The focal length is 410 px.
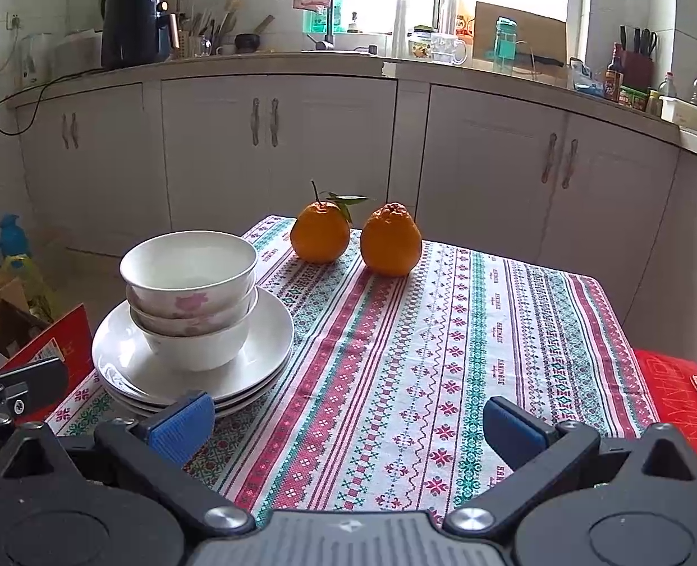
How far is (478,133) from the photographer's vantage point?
40.75 inches

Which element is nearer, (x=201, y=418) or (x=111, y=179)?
(x=201, y=418)

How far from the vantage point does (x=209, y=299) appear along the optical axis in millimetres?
282

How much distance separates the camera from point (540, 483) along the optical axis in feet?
0.217

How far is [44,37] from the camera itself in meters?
1.172

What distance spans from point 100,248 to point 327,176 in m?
1.032

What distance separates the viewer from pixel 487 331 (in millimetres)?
457

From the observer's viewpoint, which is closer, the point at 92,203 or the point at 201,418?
the point at 201,418

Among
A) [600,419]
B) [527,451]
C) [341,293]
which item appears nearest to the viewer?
[527,451]

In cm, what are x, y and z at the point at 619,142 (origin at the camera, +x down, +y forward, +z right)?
(-39.5, 93.0, 74.4)

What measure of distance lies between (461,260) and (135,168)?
3.974 feet

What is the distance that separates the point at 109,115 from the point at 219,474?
4.626 ft

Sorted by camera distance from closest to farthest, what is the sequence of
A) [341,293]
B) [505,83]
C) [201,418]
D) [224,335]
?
[201,418]
[224,335]
[341,293]
[505,83]

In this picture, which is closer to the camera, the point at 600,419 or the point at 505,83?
the point at 600,419

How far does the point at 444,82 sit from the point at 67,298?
1566 millimetres

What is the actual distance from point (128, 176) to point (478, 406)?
141.9 cm

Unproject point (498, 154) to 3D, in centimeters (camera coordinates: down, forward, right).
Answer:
(-35.2, 104.9, 40.4)

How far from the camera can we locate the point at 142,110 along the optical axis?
46.74 inches

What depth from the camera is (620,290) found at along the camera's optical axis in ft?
3.691

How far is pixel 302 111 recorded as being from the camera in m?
1.108

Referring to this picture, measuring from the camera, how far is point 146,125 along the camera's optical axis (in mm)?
1212

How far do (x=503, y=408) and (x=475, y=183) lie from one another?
1074 mm

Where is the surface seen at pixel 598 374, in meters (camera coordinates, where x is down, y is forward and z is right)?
(0.099, 0.397, 0.278)
